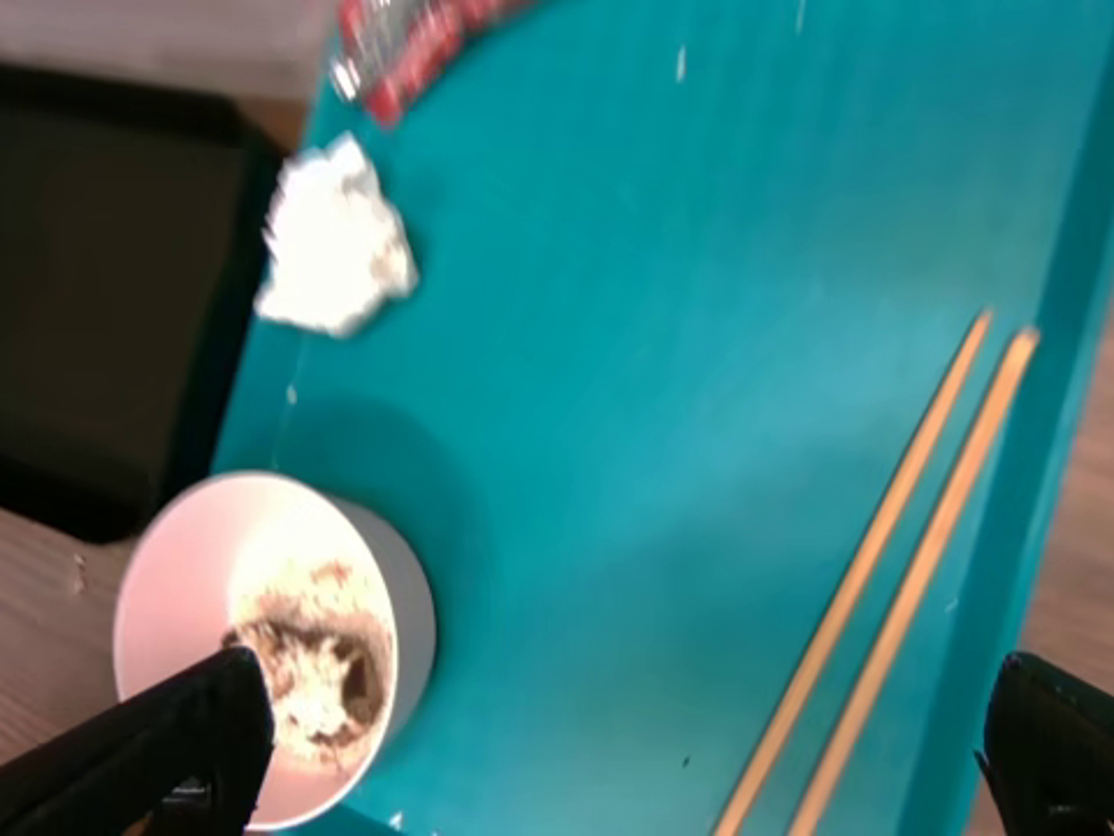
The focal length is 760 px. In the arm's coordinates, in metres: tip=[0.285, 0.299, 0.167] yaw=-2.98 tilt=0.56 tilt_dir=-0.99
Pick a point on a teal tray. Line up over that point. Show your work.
Teal tray: at (720, 235)
Where the gripper would land: (750, 554)
Error right in the image ≈ -0.011 m
Error up in the image ≈ 0.114 m
Image right, in the arm's axes = (cos(yaw), sin(yaw)) = (cos(-2.98), sin(-2.98)) = (-0.987, -0.161)
Image up, in the arm's axes = (-sin(yaw), cos(yaw)) = (0.161, -0.987)
Move = error right * image right + error up * image up = -0.011 * (-0.987, -0.161) + 0.114 * (0.161, -0.987) = (0.029, -0.111) m
New position = tip + move = (0.285, 0.299) + (0.029, -0.111) = (0.314, 0.188) m
Length of the move = sqrt(0.029^2 + (-0.111)^2) = 0.115 m
Lined up to begin with (within 0.02 m)? 0.115 >= 0.02, so no
